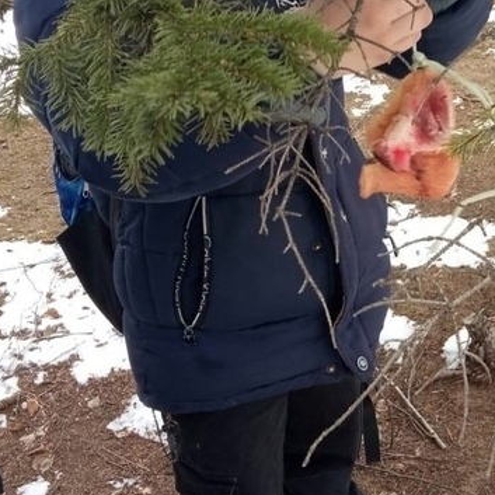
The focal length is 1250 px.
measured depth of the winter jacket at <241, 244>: 160 cm
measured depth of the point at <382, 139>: 141 cm
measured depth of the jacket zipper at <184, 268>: 159 cm
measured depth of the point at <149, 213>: 160 cm
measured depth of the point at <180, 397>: 163 cm
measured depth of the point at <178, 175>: 130 cm
